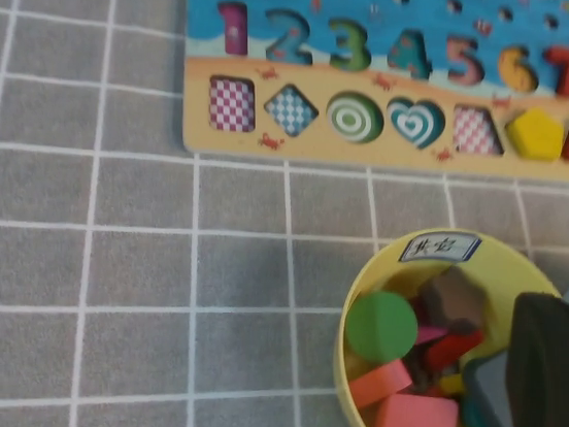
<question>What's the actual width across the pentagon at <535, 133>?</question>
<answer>4 cm.</answer>
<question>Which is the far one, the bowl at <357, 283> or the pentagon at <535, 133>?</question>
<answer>The pentagon.</answer>
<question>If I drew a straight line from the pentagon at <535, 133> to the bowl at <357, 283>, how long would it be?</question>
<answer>18 cm.</answer>
